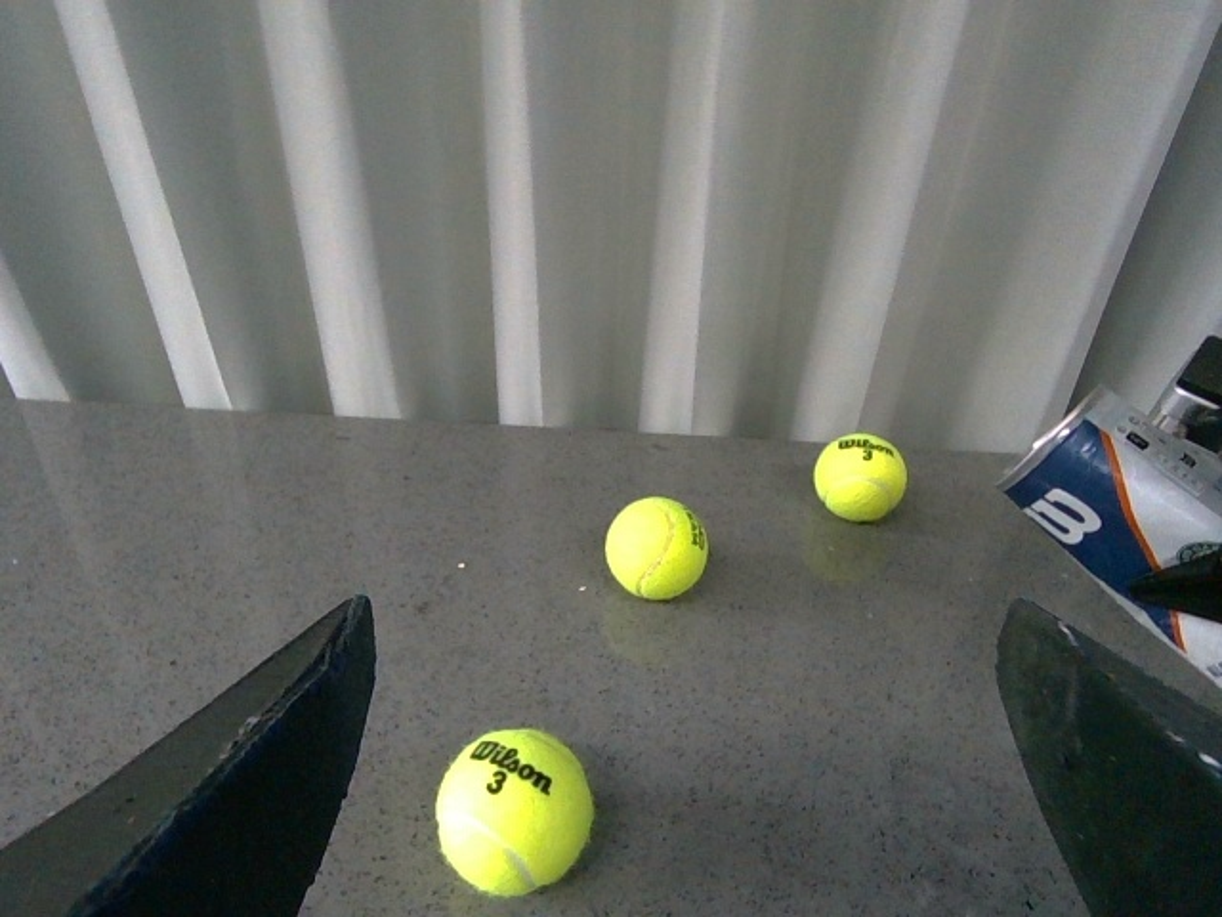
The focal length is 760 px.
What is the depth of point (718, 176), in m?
0.576
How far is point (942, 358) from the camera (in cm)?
69.1
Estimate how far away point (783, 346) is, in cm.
68.5
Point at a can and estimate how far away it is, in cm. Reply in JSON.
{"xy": [1121, 491], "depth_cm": 28.7}
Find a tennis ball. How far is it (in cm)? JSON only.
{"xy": [516, 803], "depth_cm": 31.1}
